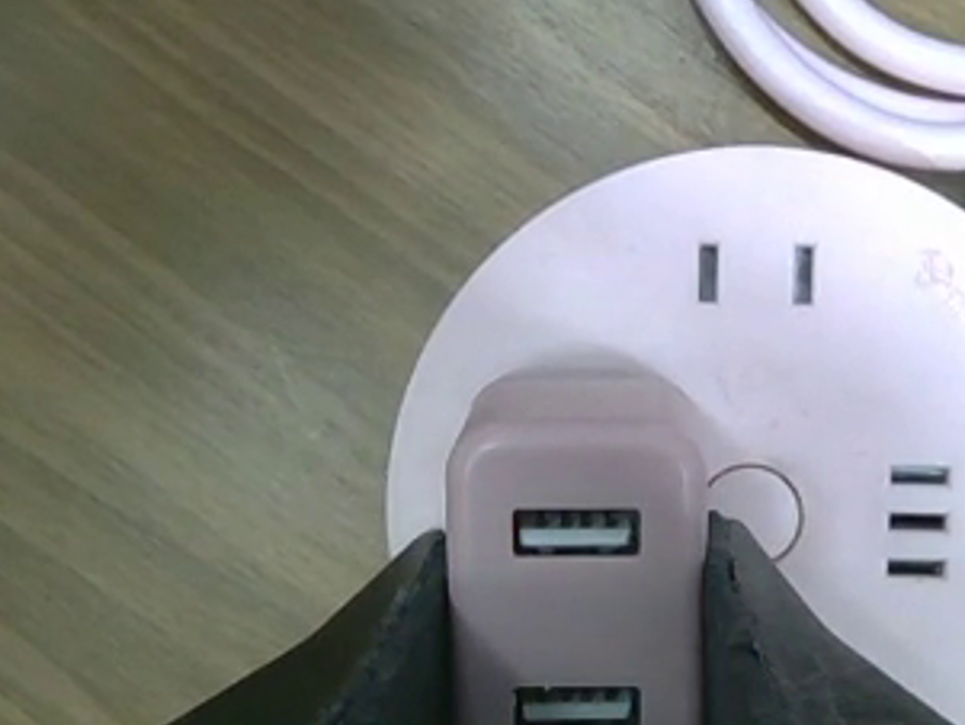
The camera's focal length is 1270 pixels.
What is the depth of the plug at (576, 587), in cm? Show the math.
Physical size ~ 2.5 cm
Edges: (450, 587), (697, 587)
Apparent size = 697 - 450 = 247 px
Depth = focal length * physical size / apparent size = 1270 * 2.5 / 247 = 12.9 cm
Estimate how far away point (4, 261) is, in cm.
20.3
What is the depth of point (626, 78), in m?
0.195
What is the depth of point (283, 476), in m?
0.204
